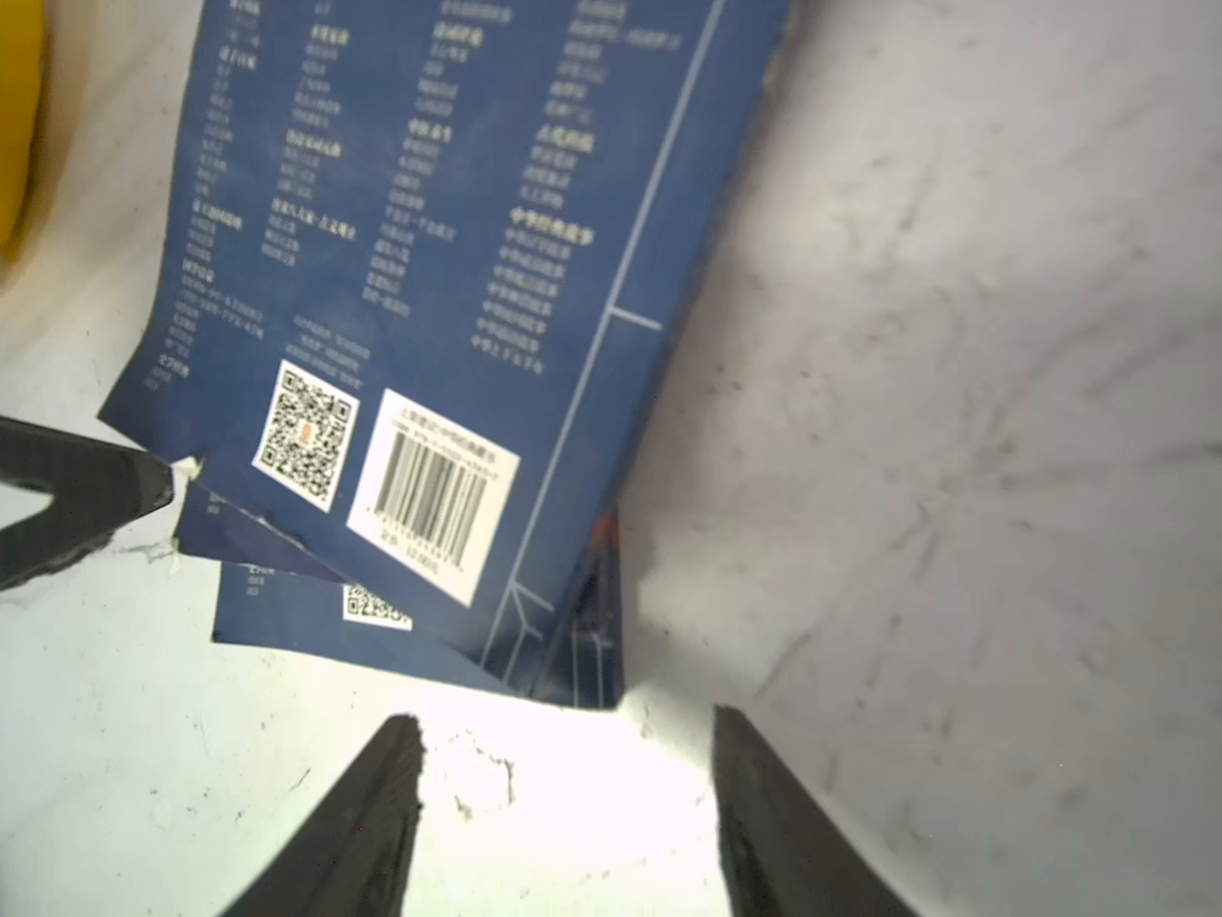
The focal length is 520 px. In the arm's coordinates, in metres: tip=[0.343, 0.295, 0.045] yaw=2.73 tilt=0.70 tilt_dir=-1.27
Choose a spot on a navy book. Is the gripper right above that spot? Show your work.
Navy book: pixel (453, 176)
Going straight down, the gripper lands at: (593, 700)
Error right in the image ≈ -0.023 m
Error up in the image ≈ 0.103 m
Image right, in the arm's axes = (cos(yaw), sin(yaw)) = (cos(2.73), sin(2.73)) = (-0.916, 0.400)
Image up, in the arm's axes = (-sin(yaw), cos(yaw)) = (-0.400, -0.916)
Move = error right × image right + error up × image up = -0.023 × (-0.916, 0.400) + 0.103 × (-0.400, -0.916) = (-0.020, -0.104) m
Goal = tip + move = (0.343, 0.295) + (-0.020, -0.104) = (0.323, 0.191) m
Length of the move = √((-0.020)² + (-0.104)²) = 0.106 m
Lined up (within 0.02 m)? 0.106 ≥ 0.02, so no
